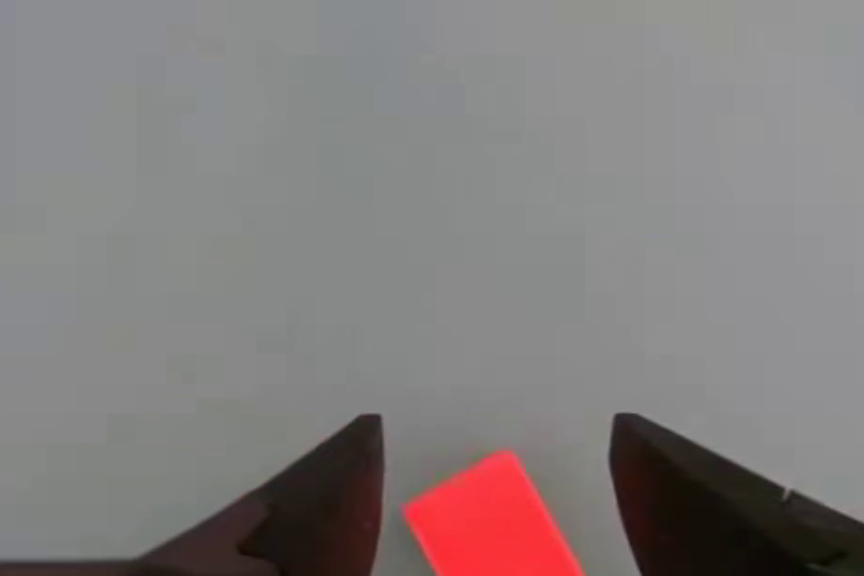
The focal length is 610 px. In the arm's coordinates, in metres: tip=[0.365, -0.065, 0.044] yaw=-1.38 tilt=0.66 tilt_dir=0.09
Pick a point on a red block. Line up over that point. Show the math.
Red block: at (513, 575)
Where the gripper would land: (465, 461)
Offset right in the image ~ 0.007 m
Offset up in the image ~ -0.026 m
Image right, in the arm's axes = (cos(yaw), sin(yaw)) = (cos(-1.38), sin(-1.38)) = (0.190, -0.982)
Image up, in the arm's axes = (-sin(yaw), cos(yaw)) = (0.982, 0.190)
Move = offset right * image right + offset up * image up = 0.007 * (0.190, -0.982) + (-0.026) * (0.982, 0.190) = (-0.024, -0.012) m
Target = tip + move = (0.365, -0.065) + (-0.024, -0.012) = (0.341, -0.077) m
Length of the move = sqrt((-0.024)**2 + (-0.012)**2) = 0.027 m
Lined up before the move (within 0.02 m)? 0.027 >= 0.02, so no
